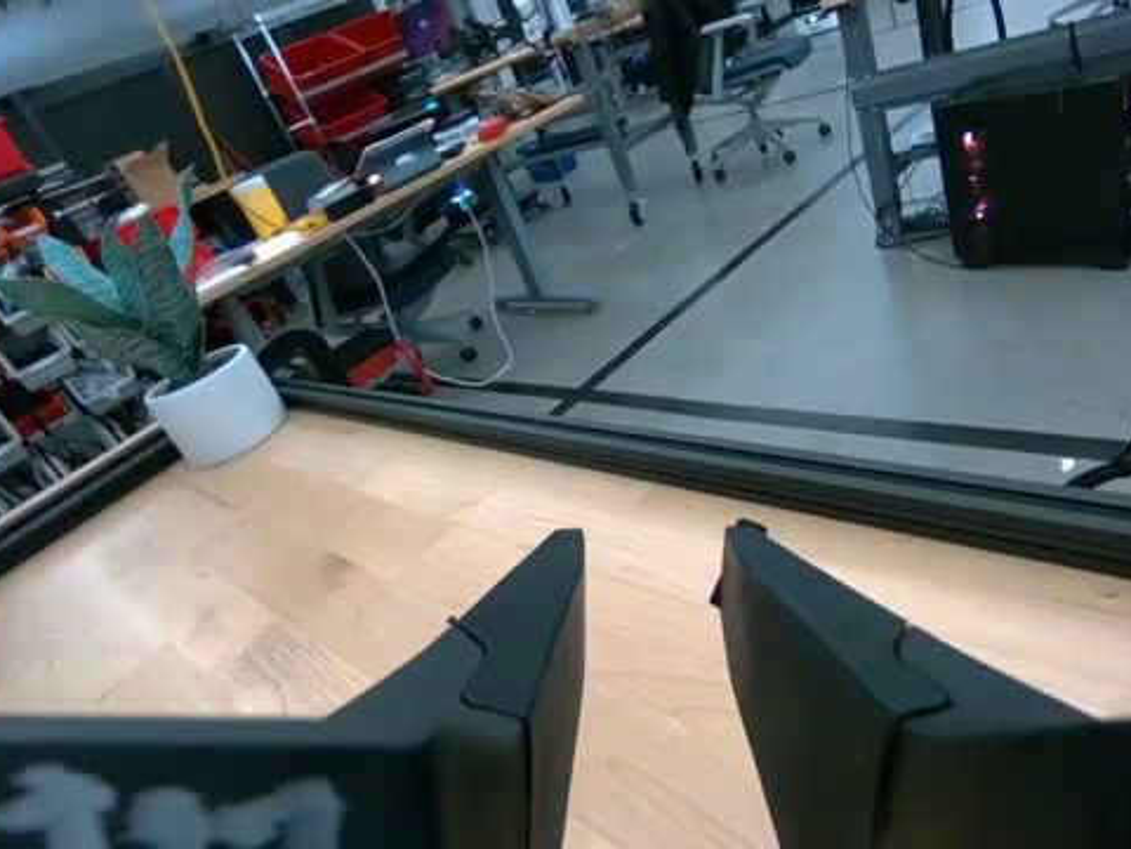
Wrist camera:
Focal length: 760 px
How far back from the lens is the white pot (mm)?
653 mm
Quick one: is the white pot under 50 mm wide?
no
